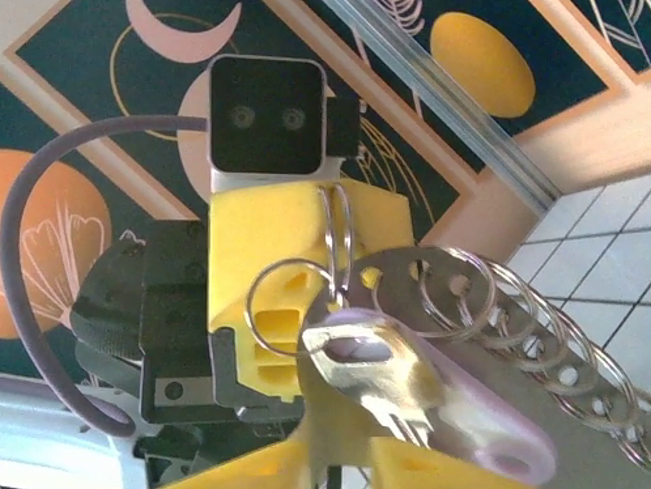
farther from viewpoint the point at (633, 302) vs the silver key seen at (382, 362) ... The point at (633, 302).
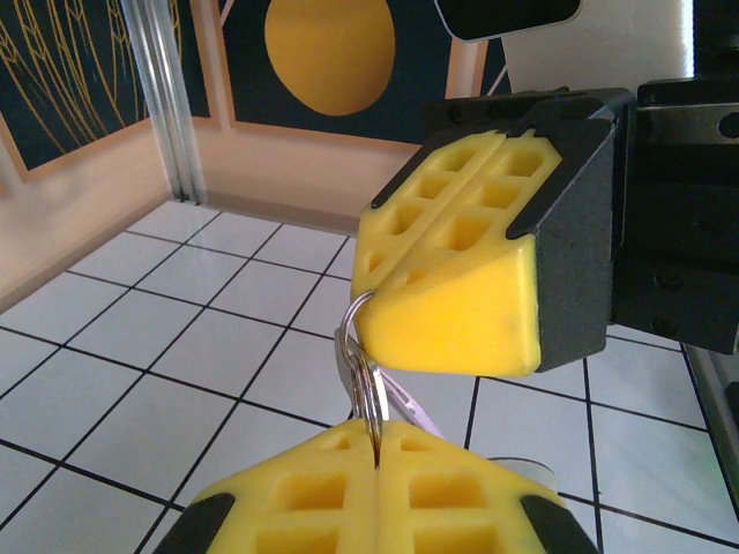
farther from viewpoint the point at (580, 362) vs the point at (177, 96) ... The point at (177, 96).
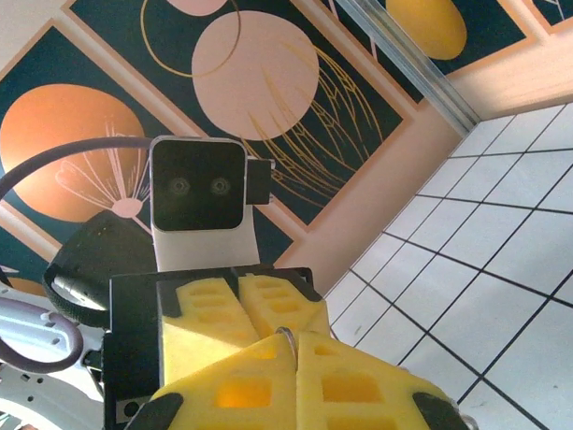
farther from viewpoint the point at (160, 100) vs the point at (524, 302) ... The point at (160, 100).
